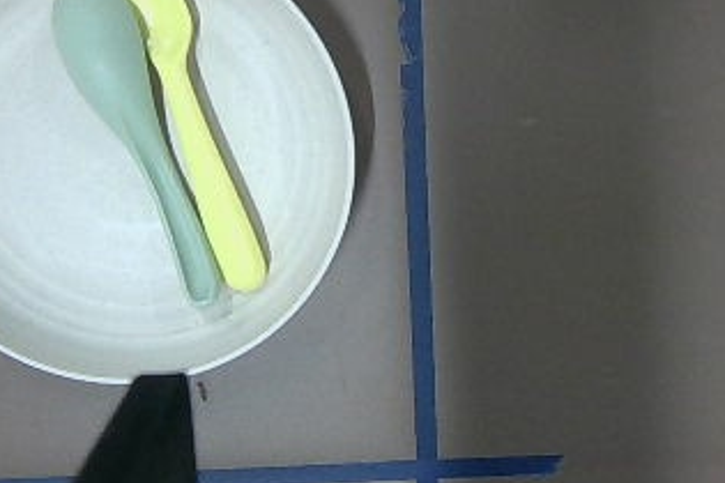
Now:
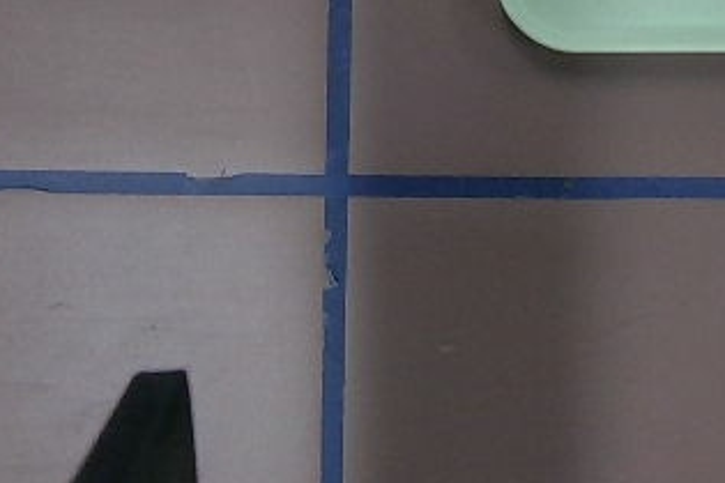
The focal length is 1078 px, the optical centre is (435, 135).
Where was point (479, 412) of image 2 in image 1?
[564, 184]
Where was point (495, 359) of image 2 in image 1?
[578, 129]
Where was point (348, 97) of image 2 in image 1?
out of view
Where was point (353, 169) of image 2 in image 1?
out of view
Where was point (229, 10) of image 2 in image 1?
out of view
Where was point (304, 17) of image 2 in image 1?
out of view
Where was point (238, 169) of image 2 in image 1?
out of view
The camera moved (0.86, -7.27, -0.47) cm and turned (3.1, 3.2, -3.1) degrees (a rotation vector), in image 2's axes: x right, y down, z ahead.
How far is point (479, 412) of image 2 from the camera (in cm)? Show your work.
Match in image 1: (564, 184)
Lens distortion: small
Corrected for the turn = (564, 184) rotated by (-3.1, -3.2, 3.1) degrees = (499, 248)
Parallax in y = 248 - 412 = -164 px
Pixels from centre = 248 - 135 = 113 px
Depth = (focal length * move down - pixels from centre * move ahead) / parallax = (1078 * (-7.27) - 113 * (-0.47)) / (-164) = (-7837.06 - (-53.11)) / (-164) = -7783.95 / (-164) = 47.5 cm
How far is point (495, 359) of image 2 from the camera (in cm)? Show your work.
Match in image 1: (578, 129)
Lens distortion: small
Corrected for the turn = (578, 129) rotated by (-3.1, -3.2, 3.1) degrees = (516, 193)
Parallax in y = 193 - 359 = -166 px
Pixels from centre = 193 - 135 = 58 px
Depth = (focal length * move down - pixels from centre * move ahead) / parallax = (1078 * (-7.27) - 58 * (-0.47)) / (-166) = (-7837.06 - (-27.26)) / (-166) = -7809.8 / (-166) = 47.0 cm
